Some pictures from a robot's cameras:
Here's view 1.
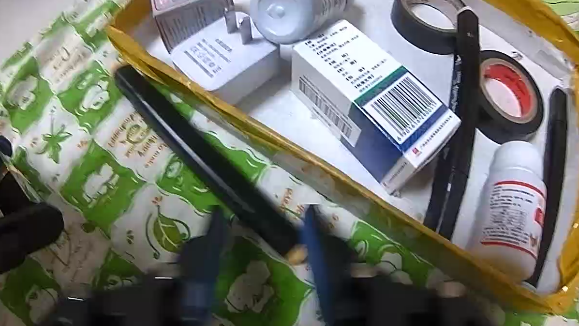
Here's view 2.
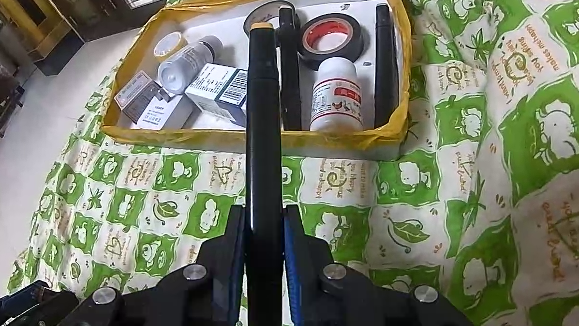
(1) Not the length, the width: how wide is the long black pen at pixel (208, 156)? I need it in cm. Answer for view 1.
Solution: 1.5
